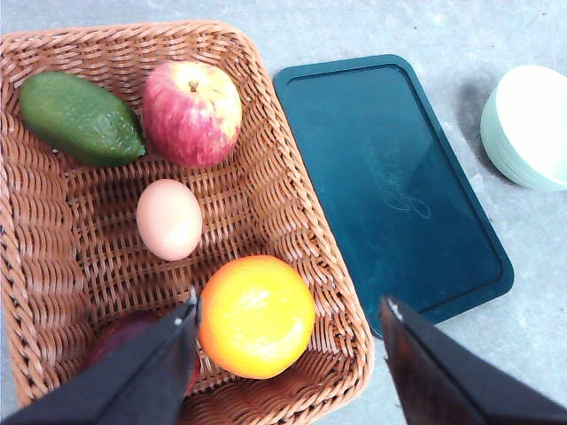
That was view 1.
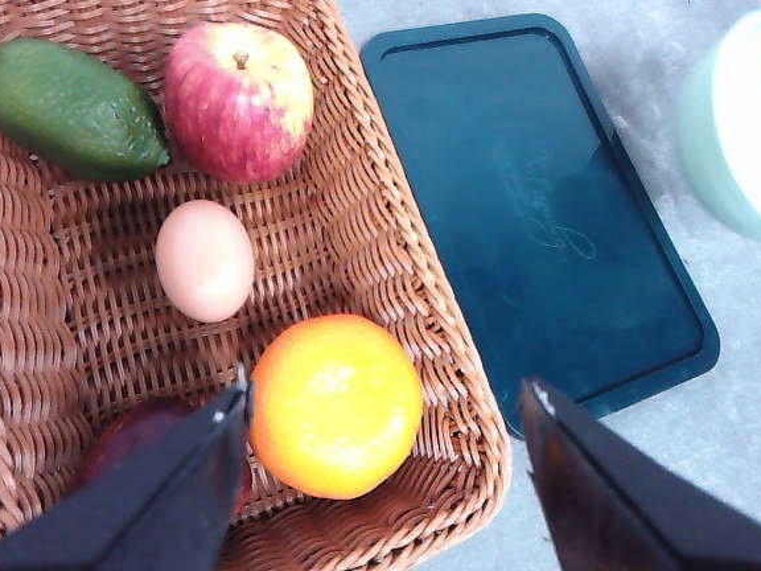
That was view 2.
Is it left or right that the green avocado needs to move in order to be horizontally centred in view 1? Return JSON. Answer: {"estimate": "right"}
